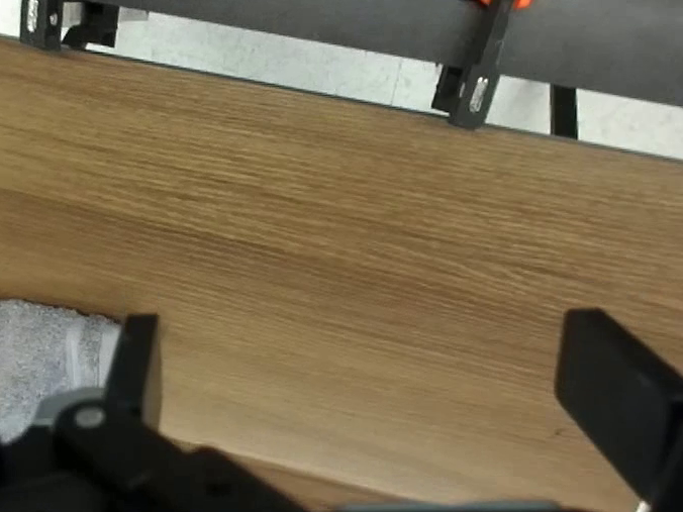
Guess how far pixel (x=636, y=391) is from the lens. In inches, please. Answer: ~5.6 in
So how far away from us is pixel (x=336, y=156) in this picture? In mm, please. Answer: ~481 mm
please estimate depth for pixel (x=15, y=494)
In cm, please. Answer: ~10.2 cm
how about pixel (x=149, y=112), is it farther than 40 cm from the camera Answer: yes
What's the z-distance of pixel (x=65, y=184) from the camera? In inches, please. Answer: ~19.7 in
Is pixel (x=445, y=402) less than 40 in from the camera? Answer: yes
